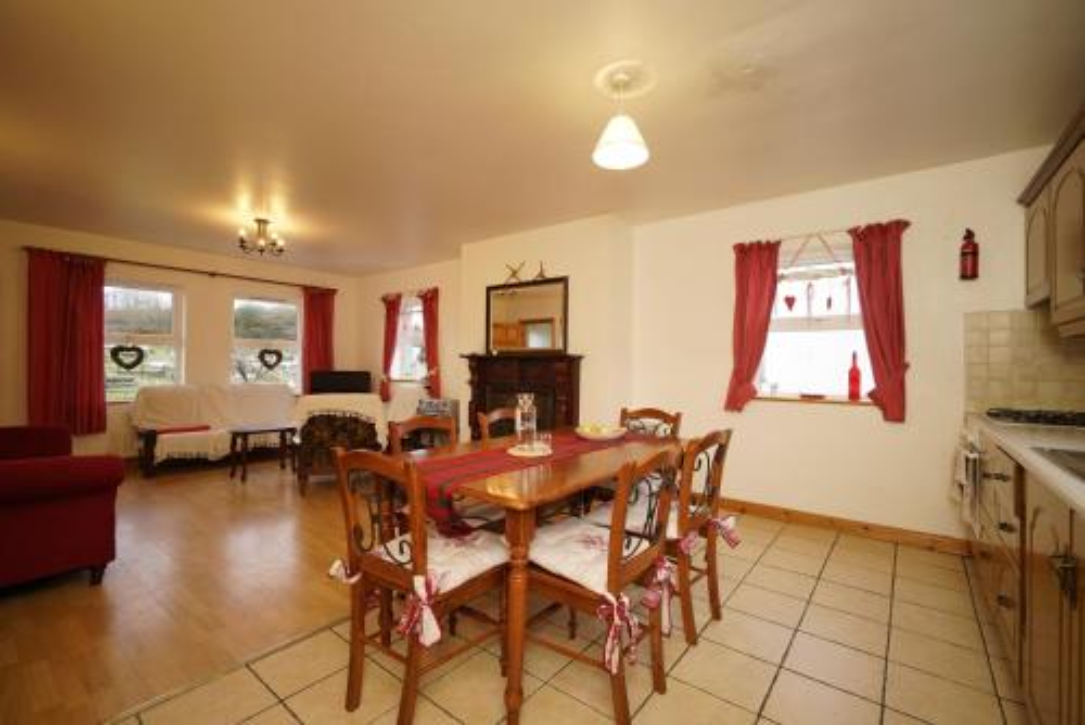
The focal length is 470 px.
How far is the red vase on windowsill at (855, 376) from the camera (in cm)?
319.9
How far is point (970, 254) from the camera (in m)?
2.745
